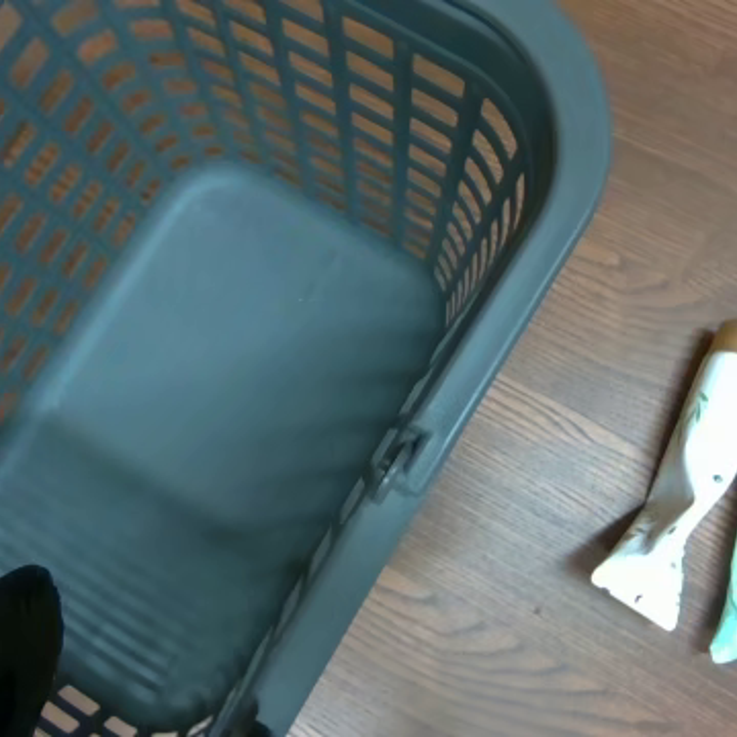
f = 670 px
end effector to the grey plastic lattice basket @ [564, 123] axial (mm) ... 143
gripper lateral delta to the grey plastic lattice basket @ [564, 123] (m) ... right 0.05
